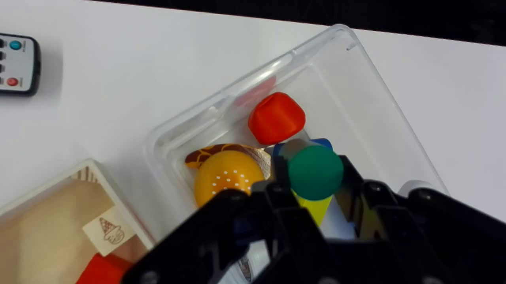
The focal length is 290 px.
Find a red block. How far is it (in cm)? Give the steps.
Pixel: (276, 118)
Edge pixels: (252, 133), (298, 104)
Span in the image = √((298 - 252)² + (133 - 104)²) = 54 px
Real span ≈ 5.7 cm
Distance = focal length × real span / span in the image = 290 × 5.7 / 54 = 30.6 cm
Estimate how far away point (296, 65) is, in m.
0.253
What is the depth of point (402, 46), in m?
0.436
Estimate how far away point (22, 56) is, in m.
0.242
